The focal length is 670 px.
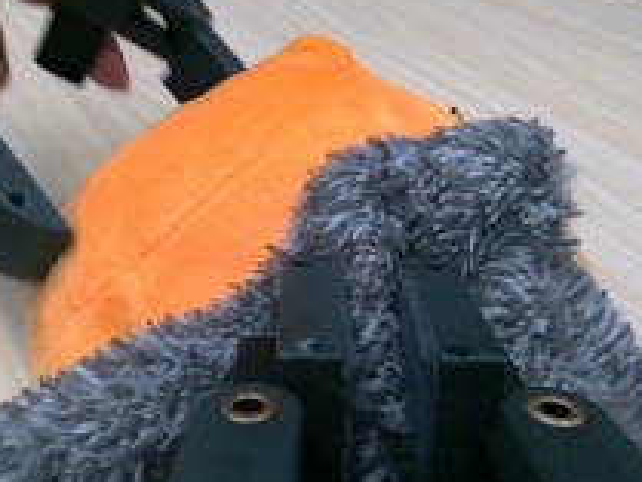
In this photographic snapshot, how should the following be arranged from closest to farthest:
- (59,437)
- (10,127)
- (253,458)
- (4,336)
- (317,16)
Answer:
(253,458), (59,437), (4,336), (10,127), (317,16)

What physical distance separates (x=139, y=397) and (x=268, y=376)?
0.018 m

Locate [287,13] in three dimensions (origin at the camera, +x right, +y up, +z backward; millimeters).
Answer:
(-23, 151, -446)

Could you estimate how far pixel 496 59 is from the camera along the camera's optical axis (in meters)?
0.412

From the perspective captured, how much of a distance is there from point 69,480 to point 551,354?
7.0cm

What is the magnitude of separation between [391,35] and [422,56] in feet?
0.107

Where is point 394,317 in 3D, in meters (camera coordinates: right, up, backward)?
(0.010, -0.010, -0.091)

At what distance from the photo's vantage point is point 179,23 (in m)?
0.215

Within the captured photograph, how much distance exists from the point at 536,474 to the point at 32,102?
0.348m

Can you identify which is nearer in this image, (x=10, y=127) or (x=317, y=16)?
(x=10, y=127)

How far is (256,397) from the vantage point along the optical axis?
68 mm

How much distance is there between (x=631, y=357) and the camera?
0.353 feet

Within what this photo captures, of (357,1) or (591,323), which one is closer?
(591,323)

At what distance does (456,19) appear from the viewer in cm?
45.3

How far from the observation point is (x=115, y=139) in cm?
32.5

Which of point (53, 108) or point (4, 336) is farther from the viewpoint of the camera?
point (53, 108)

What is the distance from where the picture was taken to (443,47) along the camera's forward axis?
0.420 m

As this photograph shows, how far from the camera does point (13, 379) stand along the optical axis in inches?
8.53

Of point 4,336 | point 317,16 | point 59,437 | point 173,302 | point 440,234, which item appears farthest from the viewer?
point 317,16

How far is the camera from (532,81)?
393 mm

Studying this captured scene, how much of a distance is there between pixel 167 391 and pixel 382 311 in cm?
3.0

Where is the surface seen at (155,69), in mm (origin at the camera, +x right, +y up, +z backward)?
(-96, 99, -383)

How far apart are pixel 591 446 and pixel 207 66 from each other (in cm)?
18.1
